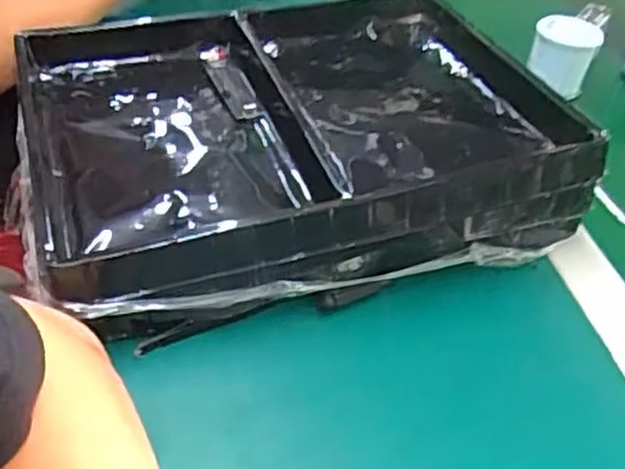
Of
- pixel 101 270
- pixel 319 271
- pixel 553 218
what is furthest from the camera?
pixel 553 218

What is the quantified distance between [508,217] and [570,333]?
85 millimetres

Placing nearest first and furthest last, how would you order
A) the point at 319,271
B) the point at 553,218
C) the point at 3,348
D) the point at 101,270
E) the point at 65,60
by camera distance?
1. the point at 3,348
2. the point at 101,270
3. the point at 319,271
4. the point at 553,218
5. the point at 65,60

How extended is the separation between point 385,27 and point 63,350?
18.29 inches

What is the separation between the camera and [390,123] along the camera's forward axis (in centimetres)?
57.0

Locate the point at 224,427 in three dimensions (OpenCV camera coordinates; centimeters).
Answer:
(-5.0, 10.9, 41.7)

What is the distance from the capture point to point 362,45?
68.9 centimetres

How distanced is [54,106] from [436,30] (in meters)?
0.347

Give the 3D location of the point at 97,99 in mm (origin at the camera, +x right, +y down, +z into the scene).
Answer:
(-172, -108, 591)

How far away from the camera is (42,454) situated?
330 mm

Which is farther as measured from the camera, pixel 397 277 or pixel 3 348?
pixel 397 277

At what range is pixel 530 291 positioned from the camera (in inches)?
20.19

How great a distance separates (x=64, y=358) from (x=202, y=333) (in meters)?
0.121

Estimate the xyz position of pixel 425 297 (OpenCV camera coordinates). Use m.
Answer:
(0.075, 0.042, 0.504)

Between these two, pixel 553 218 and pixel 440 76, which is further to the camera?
pixel 440 76

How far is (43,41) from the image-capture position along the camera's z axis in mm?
594

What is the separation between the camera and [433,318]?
0.493 metres

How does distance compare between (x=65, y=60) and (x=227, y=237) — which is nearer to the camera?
(x=227, y=237)

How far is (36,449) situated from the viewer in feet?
1.083

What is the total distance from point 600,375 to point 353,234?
0.177 metres

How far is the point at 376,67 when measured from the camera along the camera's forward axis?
2.167ft

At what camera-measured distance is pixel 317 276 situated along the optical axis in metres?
0.474

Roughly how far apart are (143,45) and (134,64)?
0.114ft
